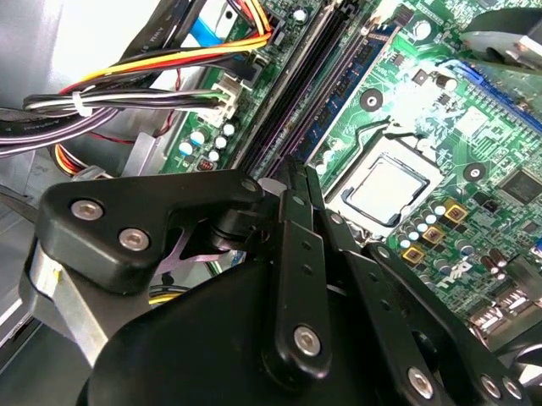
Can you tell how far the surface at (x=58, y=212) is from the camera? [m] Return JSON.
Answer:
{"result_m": 0.070}
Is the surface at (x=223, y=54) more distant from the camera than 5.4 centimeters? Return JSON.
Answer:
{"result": true}
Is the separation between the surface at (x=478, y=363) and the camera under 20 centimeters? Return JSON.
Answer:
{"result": true}
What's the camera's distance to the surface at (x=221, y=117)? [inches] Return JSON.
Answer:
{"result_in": 6.5}
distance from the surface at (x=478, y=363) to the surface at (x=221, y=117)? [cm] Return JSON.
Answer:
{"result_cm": 13.9}
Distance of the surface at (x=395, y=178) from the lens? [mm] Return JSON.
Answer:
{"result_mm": 192}
